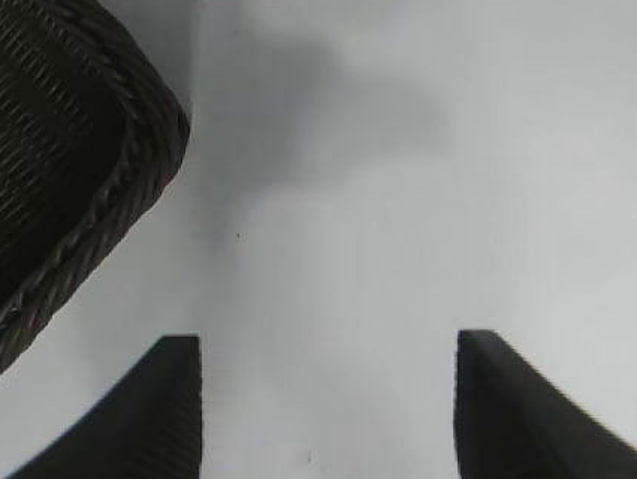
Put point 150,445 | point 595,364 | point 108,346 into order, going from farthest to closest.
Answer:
point 108,346 → point 595,364 → point 150,445

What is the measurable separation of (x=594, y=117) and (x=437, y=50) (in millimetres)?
69

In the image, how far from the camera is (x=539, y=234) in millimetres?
307

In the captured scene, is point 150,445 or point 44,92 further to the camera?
point 44,92

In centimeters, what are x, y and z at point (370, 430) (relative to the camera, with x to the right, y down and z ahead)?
(2.1, 7.8, 32.3)

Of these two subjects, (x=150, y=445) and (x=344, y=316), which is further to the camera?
(x=344, y=316)

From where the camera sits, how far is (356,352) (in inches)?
12.78

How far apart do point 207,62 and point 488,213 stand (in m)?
0.14

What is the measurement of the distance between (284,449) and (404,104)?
15.5 cm

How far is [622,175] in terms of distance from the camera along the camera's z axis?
300 millimetres

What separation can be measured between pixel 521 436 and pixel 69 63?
305 millimetres

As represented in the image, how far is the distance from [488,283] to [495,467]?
215mm

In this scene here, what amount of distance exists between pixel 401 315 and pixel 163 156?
0.383 ft

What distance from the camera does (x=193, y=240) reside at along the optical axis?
34.3 cm

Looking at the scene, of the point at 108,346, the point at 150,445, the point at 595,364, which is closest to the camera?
the point at 150,445

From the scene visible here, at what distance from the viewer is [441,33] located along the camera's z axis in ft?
1.04

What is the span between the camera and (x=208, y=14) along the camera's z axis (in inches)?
13.54

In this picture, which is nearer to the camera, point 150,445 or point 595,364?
point 150,445

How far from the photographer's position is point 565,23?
306mm

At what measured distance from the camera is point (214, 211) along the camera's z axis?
341mm

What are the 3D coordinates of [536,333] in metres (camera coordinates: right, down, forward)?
(0.086, 0.037, 0.308)

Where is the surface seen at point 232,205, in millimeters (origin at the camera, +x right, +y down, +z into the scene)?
(-38, -15, 339)

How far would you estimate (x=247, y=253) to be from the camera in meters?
0.34
